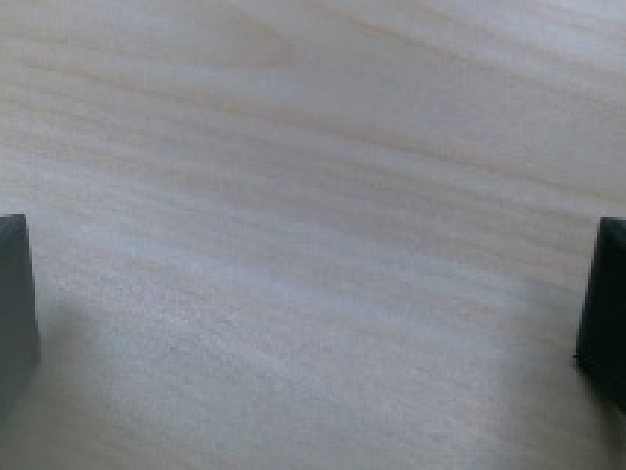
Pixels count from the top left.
1. I'd like to know which is nearer the camera: pixel 565,163 or pixel 559,415.
pixel 559,415
2. I need to know which of pixel 13,392 and pixel 386,57 is farther from the camera.
pixel 386,57
3. What depth would a depth sensor at the camera report for pixel 180,277? (Unit: inches) Round it. Leave out the unit.
4
4. So how far away from us is pixel 383,113 in this picture? (Unit: inches) Round it. Leave out the unit.
5
5. How far away does pixel 398,154 sit from the point where this was shot? (Unit: inches) Round it. Leave out the unit.
5
